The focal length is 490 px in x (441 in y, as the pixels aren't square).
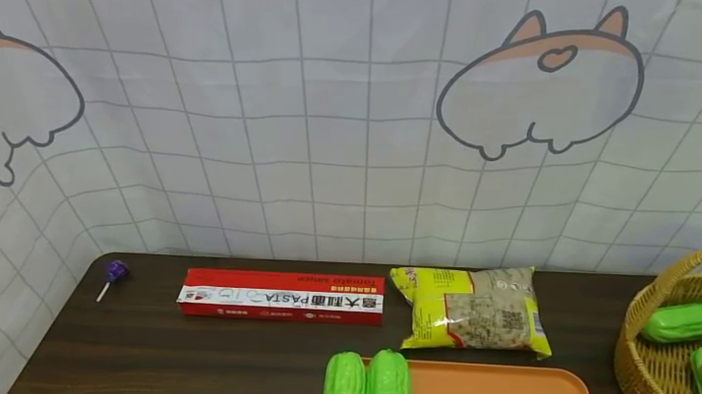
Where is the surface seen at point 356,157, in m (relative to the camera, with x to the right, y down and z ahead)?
(0.007, -0.052, 0.592)

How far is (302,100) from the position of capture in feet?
1.791

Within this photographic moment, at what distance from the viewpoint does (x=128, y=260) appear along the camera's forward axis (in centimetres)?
77.9

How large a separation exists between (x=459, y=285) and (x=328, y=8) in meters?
0.391

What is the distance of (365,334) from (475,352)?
14.4cm

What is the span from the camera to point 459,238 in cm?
68.4

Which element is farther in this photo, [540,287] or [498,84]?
[540,287]

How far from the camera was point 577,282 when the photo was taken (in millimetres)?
731

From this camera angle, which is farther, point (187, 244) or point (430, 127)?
point (187, 244)

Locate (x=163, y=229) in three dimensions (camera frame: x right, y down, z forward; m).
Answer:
(-0.289, 0.056, 0.746)

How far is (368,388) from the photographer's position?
1.732ft

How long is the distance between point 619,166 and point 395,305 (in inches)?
13.39

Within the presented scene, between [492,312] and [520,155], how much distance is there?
0.214 meters

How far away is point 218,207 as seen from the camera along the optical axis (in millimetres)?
684

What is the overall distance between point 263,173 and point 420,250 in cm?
26.2

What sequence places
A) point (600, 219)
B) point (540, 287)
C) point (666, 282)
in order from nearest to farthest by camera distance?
point (666, 282) → point (600, 219) → point (540, 287)

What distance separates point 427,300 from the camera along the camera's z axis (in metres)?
0.619

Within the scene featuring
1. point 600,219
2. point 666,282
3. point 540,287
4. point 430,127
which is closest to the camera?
point 666,282

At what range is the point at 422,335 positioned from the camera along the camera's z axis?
590 millimetres

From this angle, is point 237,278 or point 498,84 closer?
point 498,84

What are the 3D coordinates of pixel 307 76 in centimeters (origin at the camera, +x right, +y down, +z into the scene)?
(-4.5, -13.7, 52.5)

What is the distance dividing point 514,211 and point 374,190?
189 mm

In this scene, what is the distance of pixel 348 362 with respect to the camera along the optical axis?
54.6 cm
